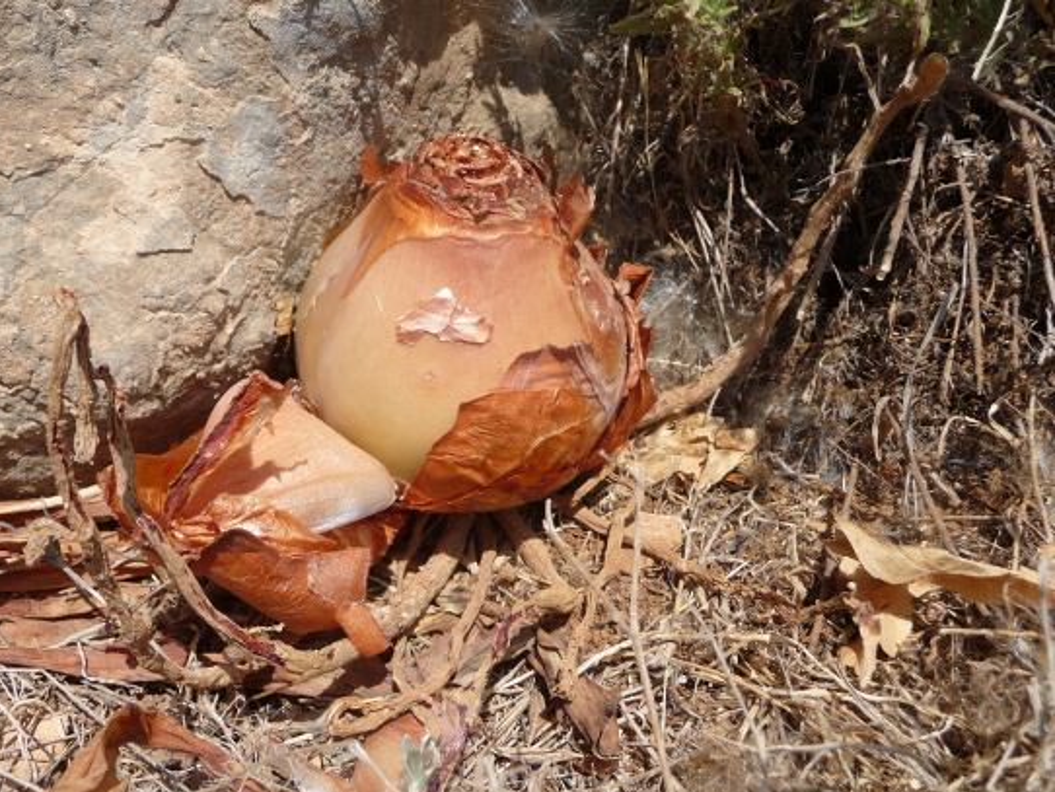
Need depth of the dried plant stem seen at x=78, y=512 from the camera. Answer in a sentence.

Looking through the camera, the dried plant stem seen at x=78, y=512 is about 422 mm away.

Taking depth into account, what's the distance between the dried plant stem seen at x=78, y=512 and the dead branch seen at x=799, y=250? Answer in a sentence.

Going straight from the dried plant stem seen at x=78, y=512 to the dead branch seen at x=799, y=250 covers 273 mm.

